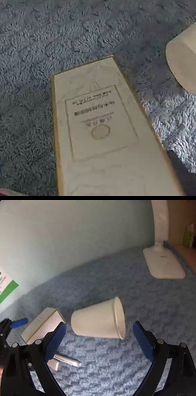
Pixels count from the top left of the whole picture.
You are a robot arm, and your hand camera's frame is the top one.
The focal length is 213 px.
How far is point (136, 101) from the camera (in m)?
0.110
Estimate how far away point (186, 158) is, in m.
0.155
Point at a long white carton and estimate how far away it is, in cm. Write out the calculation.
Pixel: (106, 156)
Edge pixels: (56, 170), (157, 137)
Apparent size = sqrt((157 - 56)^2 + (170 - 137)^2) = 106 px
Physical size: about 4.7 cm
Depth = focal length * physical size / apparent size = 213 * 4.7 / 106 = 9.4 cm
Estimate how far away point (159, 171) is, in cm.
7.7
